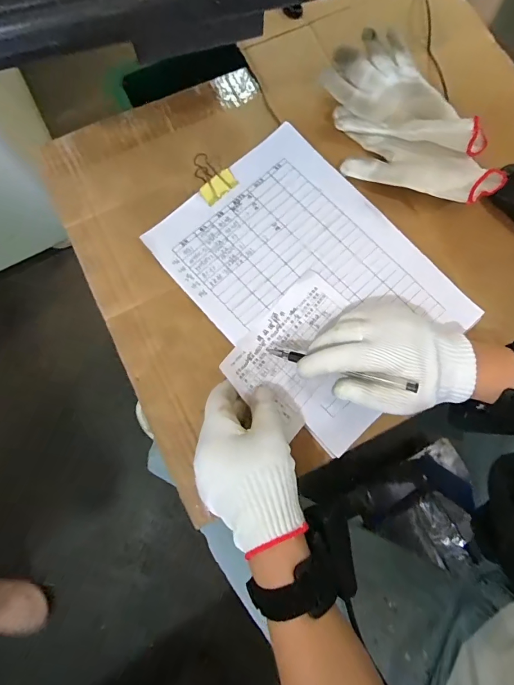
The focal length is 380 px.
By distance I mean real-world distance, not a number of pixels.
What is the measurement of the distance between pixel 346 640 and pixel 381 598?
0.598 ft

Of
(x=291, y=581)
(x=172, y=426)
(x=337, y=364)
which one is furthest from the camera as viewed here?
(x=172, y=426)

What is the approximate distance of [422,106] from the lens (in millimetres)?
413

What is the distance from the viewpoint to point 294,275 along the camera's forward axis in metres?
0.39

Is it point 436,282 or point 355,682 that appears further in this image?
point 436,282

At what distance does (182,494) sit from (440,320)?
0.31 metres

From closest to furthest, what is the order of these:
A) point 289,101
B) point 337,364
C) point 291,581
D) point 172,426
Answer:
1. point 291,581
2. point 337,364
3. point 172,426
4. point 289,101

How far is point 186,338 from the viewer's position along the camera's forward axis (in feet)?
1.30

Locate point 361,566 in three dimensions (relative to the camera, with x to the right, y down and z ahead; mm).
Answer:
(127, 269, 469)

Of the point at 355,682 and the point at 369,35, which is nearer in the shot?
the point at 355,682

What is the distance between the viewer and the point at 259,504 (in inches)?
11.24

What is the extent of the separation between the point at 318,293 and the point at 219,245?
11.6cm

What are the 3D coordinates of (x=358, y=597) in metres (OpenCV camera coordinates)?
(0.115, 0.287, 0.439)

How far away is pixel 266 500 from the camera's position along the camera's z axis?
287 mm

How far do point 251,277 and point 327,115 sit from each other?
0.21 m

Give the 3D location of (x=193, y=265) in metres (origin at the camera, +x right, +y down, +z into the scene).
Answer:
(-0.067, -0.082, 0.397)

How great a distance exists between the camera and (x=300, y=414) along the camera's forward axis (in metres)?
0.37

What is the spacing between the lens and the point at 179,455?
15.13 inches

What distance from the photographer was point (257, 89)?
1.435ft

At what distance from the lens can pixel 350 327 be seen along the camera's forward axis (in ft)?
1.07

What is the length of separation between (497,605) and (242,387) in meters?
0.32

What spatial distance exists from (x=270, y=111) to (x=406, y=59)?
6.53 inches
